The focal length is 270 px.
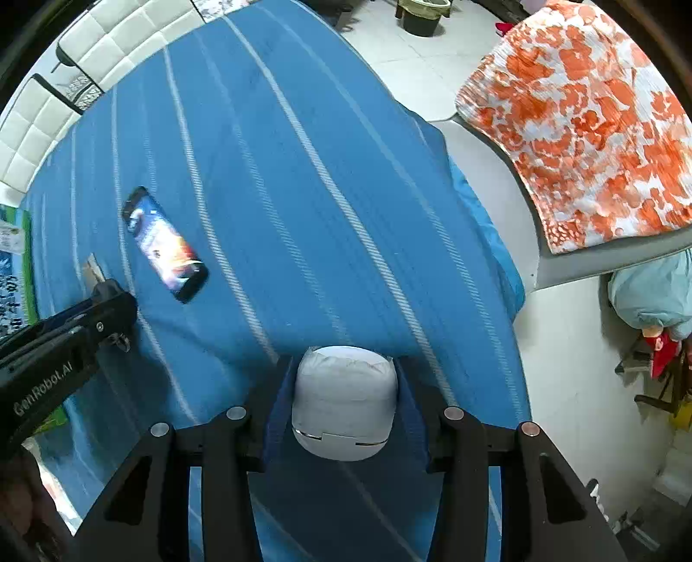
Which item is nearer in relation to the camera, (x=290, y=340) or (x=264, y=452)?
(x=264, y=452)

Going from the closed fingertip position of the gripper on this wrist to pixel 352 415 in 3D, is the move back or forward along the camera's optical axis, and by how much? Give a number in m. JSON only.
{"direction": "back", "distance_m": 0.029}

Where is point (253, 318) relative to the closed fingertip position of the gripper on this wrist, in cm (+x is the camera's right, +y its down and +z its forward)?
(-4.7, -2.4, 0.1)

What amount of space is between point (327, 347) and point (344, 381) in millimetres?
17

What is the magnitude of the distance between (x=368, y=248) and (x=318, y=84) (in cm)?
11.5

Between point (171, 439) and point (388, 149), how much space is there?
0.162 metres

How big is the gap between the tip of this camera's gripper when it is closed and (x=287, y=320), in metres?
0.037

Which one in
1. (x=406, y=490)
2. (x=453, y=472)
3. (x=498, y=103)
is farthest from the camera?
(x=498, y=103)

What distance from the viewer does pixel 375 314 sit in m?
0.128

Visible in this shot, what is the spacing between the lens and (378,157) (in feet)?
0.427

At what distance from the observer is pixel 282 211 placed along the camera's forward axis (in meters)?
0.131

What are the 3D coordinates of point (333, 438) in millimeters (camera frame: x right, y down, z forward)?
(-4, 62, 102)

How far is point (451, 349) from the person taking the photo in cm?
12.7

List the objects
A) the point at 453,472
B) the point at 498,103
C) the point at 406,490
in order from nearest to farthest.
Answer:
the point at 453,472 < the point at 406,490 < the point at 498,103

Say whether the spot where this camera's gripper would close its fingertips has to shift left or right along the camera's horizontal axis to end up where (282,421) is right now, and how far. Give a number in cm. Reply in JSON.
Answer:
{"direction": "left", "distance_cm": 2.4}

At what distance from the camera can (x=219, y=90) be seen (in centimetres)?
13.3

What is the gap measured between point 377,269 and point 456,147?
44.5 centimetres

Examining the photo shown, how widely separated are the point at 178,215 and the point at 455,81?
4.467ft

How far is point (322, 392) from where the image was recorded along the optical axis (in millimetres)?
102

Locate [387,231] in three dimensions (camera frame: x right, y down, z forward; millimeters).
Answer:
(22, -31, 129)

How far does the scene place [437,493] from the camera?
12.5cm

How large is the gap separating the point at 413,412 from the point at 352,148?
0.131 metres

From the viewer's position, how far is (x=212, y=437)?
63 mm

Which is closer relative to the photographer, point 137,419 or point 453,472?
point 453,472

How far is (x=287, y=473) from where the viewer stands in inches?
5.01

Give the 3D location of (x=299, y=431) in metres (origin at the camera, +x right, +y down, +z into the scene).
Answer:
(-0.019, 0.061, 0.106)
